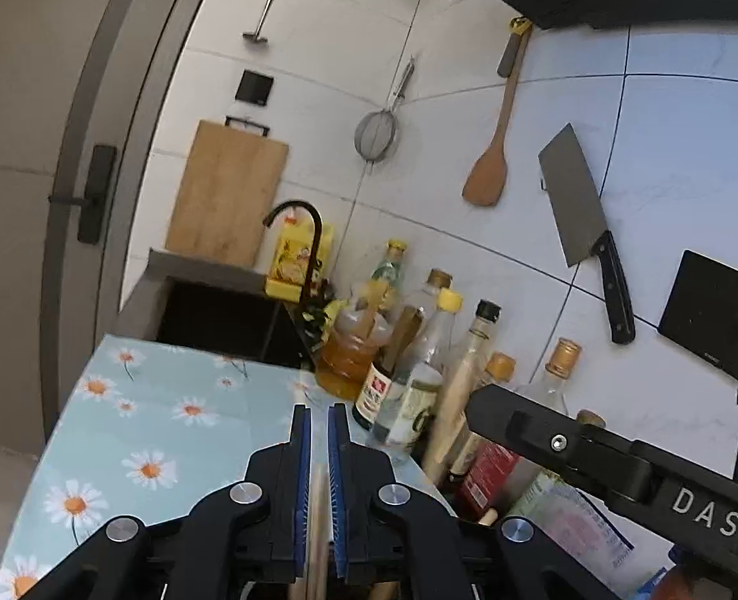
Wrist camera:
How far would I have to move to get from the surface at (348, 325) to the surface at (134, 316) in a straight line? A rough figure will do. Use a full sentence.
The surface at (348, 325) and the surface at (134, 316) sit about 41 cm from each other.
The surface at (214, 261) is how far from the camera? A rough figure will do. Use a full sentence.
By my estimate, the surface at (214, 261) is 103 cm from the camera.
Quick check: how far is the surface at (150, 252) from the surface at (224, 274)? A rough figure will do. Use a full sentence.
A string stretched from the surface at (150, 252) to the surface at (224, 274) would measure 22 cm.
